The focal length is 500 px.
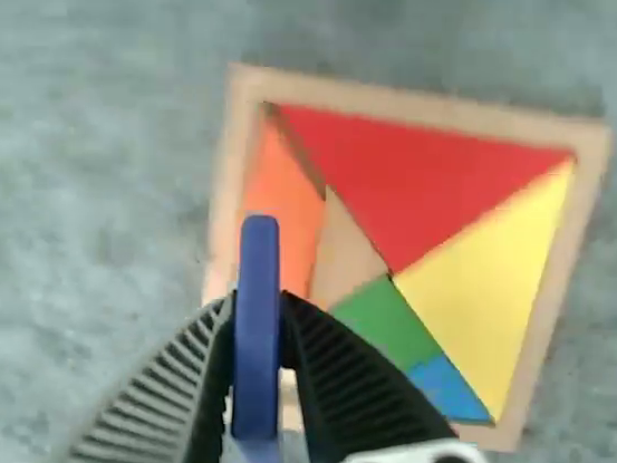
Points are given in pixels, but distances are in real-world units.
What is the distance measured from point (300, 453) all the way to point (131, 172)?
12.4cm

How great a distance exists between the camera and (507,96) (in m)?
0.171

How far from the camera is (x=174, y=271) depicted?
7.00 inches

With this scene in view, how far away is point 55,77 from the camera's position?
163mm

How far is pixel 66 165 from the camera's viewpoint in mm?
169

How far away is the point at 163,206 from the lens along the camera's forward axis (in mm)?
173

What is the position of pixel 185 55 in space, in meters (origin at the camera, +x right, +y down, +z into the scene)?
(-0.040, -0.057, 0.164)

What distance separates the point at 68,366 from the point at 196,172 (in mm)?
88

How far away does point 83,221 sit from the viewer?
17.3cm

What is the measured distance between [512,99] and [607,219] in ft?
0.182

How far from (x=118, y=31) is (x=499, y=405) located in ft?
0.602

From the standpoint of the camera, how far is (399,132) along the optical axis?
16.2 cm

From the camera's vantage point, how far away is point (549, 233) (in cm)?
17.2

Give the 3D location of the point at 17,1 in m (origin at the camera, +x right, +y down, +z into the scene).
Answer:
(-0.092, -0.072, 0.159)

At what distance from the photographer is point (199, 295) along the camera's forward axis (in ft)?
0.591

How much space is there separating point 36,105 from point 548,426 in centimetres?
22.0

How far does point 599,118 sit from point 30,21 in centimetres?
18.9

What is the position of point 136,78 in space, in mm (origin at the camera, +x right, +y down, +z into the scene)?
(-56, -50, 165)
